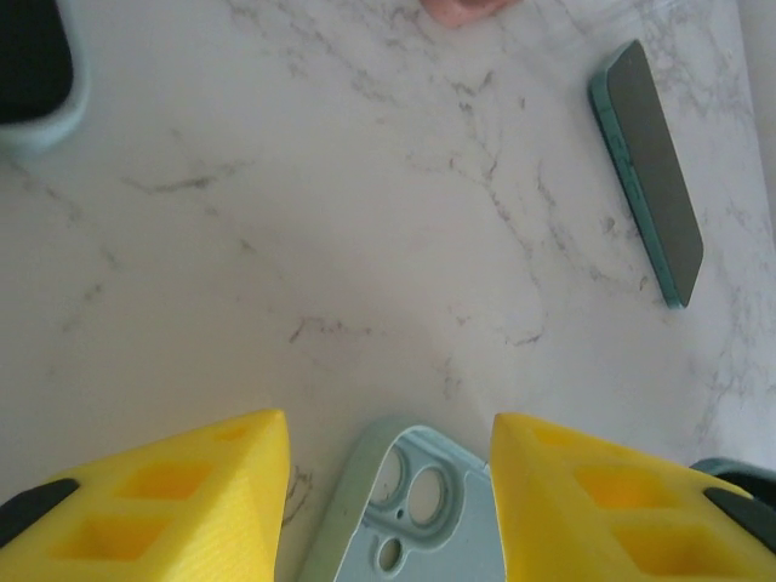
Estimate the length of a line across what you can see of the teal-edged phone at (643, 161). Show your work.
Actual size: about 14.8 cm
Edge pixels: (611, 56), (687, 305)
Size in the image = sqrt((687 - 611)^2 + (305 - 56)^2) = 260 px
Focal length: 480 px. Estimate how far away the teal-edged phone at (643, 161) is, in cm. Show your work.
Distance from the camera = focal length * actual size / size in the image = 480 * 14.8 / 260 = 27.3 cm
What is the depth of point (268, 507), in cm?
8.1
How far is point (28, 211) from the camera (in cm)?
7.8
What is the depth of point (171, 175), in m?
0.095
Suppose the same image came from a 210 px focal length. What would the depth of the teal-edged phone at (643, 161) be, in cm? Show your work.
Distance from the camera = focal length * actual size / size in the image = 210 * 14.8 / 260 = 12.0 cm
